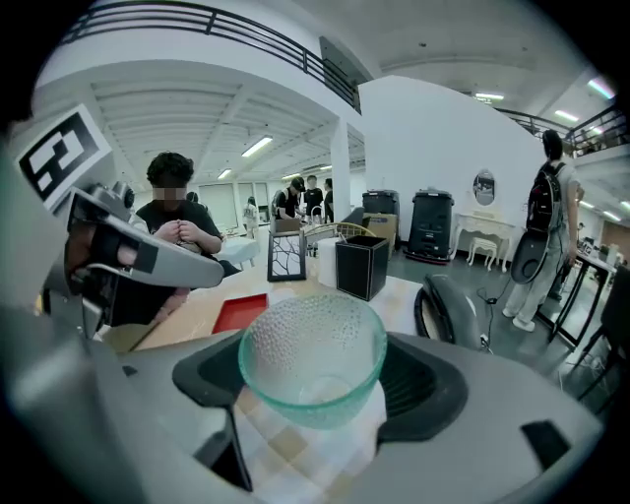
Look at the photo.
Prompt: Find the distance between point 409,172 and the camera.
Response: 84.0 in

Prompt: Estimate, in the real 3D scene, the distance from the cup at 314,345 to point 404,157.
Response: 123.2 in

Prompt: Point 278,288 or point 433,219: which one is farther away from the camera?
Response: point 433,219

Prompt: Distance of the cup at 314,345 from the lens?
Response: 3.8 in

